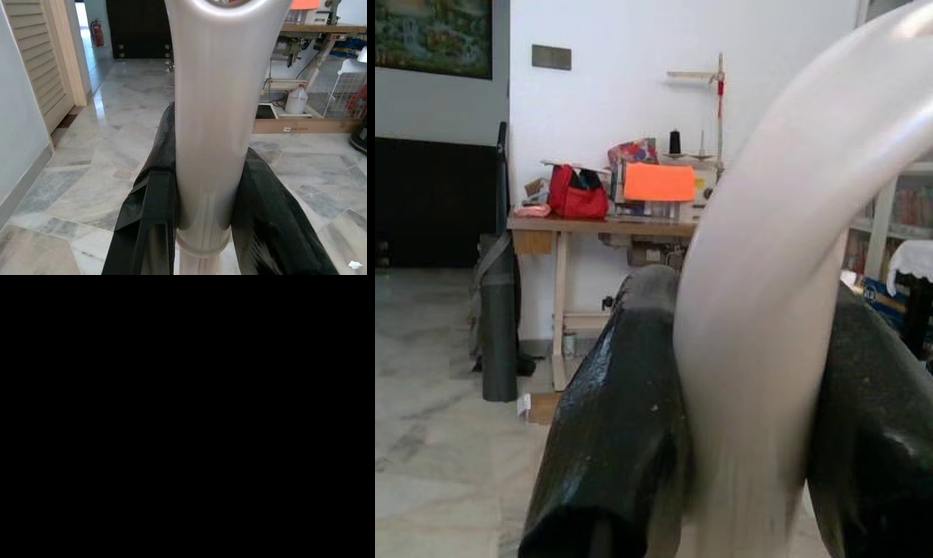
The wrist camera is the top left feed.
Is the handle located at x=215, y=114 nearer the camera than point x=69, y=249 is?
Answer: Yes.
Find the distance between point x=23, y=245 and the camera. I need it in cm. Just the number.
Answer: 90.9
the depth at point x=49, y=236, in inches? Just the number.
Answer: 37.0
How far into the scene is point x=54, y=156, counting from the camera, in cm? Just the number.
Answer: 138.8
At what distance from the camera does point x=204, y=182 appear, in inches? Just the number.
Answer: 2.7
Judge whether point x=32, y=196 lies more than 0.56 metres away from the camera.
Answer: Yes.
